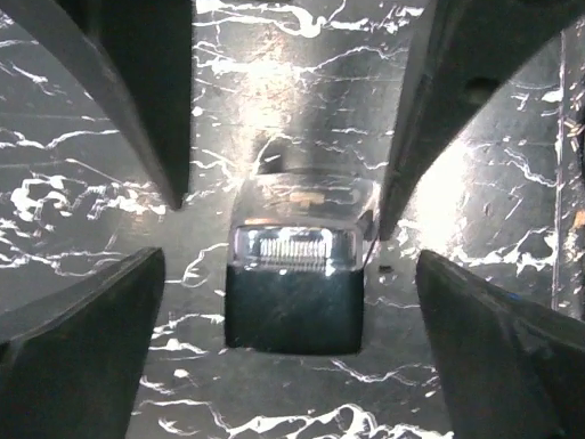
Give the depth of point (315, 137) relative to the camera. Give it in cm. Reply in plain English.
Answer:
Point (315, 137) is at a depth of 31.7 centimetres.
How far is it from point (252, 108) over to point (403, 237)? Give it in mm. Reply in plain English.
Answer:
The 3D distance between point (252, 108) and point (403, 237) comes to 141 millimetres.
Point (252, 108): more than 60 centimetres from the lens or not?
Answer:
no
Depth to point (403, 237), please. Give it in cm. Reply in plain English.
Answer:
The camera is separated from point (403, 237) by 31.3 centimetres.
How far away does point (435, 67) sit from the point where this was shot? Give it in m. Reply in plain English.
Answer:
The camera sees point (435, 67) at a depth of 0.098 metres.
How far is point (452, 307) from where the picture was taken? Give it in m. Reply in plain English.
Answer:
In camera coordinates, point (452, 307) has a depth of 0.115 metres.
